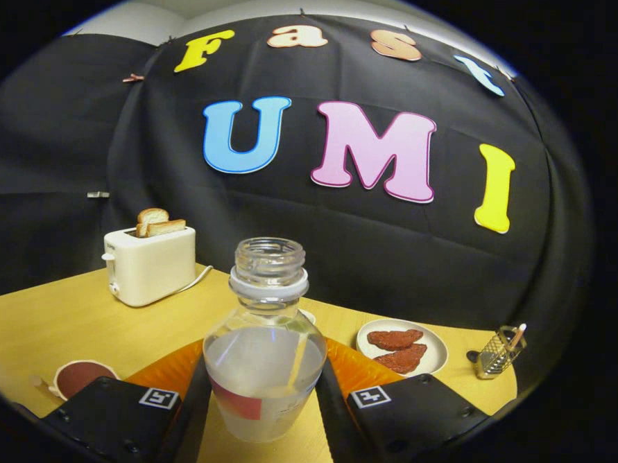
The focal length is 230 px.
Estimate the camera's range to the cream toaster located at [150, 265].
Around 36.4 centimetres.
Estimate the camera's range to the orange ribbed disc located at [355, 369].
Around 9.4 centimetres.
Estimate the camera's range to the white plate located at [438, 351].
Around 33.0 centimetres.
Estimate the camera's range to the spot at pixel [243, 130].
Around 63.7 centimetres.
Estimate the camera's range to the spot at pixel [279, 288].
Around 8.6 centimetres.
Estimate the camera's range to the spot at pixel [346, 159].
Around 58.9 centimetres.
